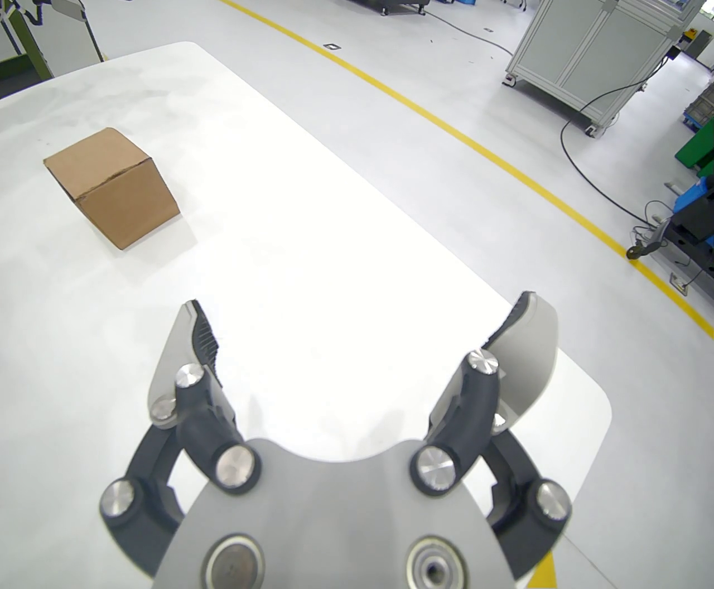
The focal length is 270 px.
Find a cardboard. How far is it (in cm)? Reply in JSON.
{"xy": [107, 177], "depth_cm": 24.1}
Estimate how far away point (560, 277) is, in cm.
123.9
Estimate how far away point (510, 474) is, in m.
0.07
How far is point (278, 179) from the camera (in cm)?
38.7
